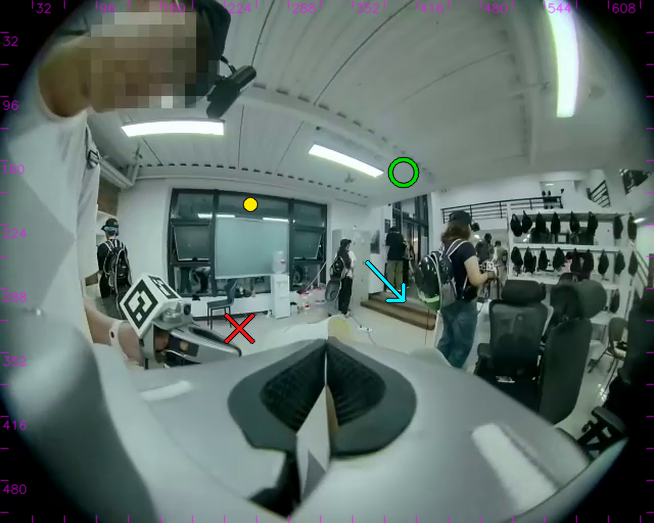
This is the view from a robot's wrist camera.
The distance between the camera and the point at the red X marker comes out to 2.32 m.
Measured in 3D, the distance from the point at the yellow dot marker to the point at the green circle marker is 3.22 m.
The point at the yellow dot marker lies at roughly 3.10 m from the camera.
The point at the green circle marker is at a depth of 2.56 m.
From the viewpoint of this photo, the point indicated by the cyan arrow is 3.32 m away.
